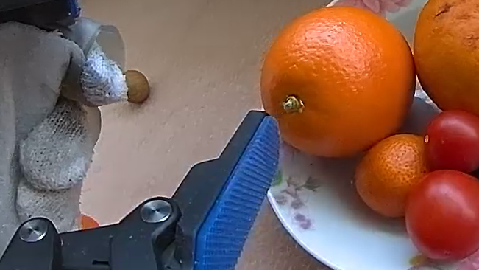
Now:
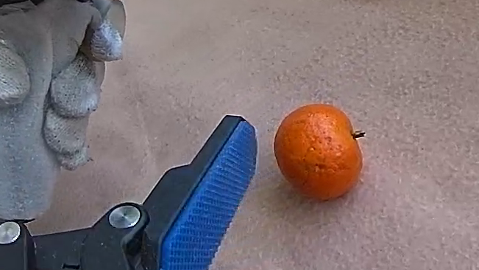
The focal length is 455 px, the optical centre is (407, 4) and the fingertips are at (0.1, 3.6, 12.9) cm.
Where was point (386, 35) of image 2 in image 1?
[134, 148]
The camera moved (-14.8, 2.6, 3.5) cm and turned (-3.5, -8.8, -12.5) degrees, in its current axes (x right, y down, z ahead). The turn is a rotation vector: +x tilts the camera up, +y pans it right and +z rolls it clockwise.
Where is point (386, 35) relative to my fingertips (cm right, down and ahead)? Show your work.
Match in image 1: (134, 148)
Lens distortion: too large to triangulate
Depth ~ 25.8 cm
Right of the camera = (x - centre x) * depth / focal length = (386 - 407) * 25.8 / 455 = -1.2 cm
Down from the camera = (y - centre y) * depth / focal length = (35 - 4) * 25.8 / 455 = 1.8 cm
Offset = (right, down, depth) - fingertips = (-1.2, 1.8, 25.8) - (0.1, 3.6, 12.9) = (-1.3, -1.8, 12.9) cm
Would the fingertips close on that exact spot? no
